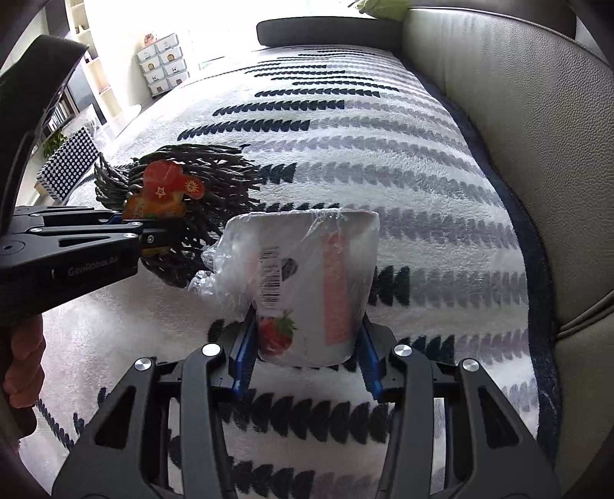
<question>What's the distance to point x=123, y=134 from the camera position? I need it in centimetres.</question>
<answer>37.4 cm</answer>
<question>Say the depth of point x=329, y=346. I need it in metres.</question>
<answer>0.094 m</answer>
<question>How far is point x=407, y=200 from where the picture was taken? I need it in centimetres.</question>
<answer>17.5 cm</answer>
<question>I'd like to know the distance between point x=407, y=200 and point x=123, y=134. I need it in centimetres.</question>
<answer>58.3 cm</answer>
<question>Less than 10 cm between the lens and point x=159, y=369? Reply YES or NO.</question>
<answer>YES</answer>
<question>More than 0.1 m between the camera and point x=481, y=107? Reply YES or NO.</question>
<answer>YES</answer>
